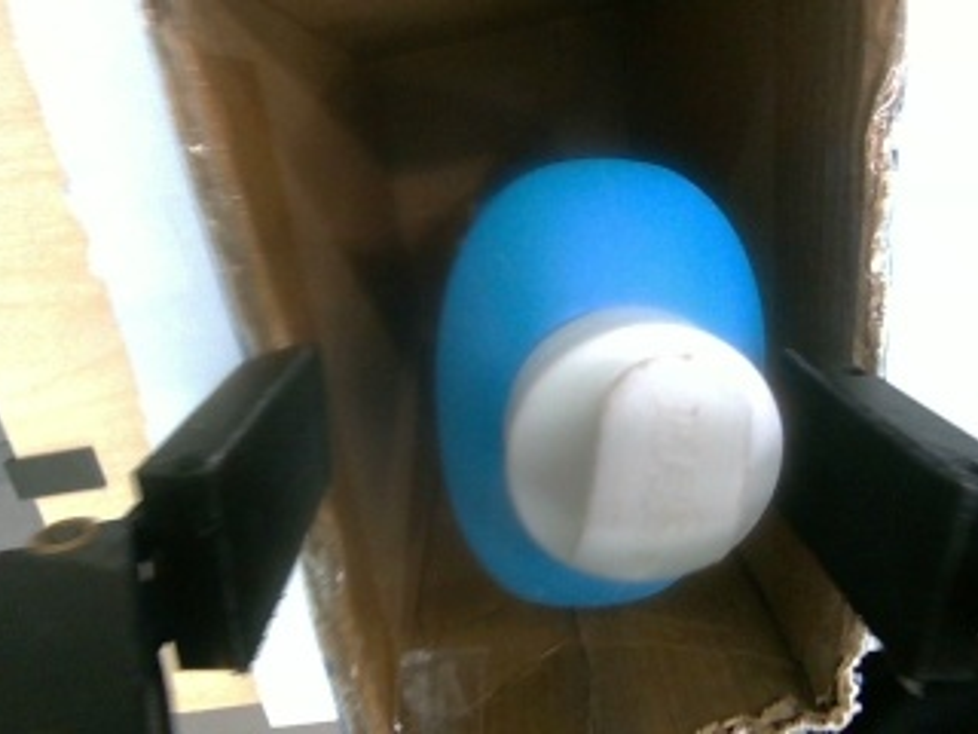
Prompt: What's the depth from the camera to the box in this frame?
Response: ~6.1in.

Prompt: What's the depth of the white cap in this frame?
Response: ~2.7in.

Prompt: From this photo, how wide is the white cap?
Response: ~1.2in.

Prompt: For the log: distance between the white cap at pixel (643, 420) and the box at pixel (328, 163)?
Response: ~4.5in.

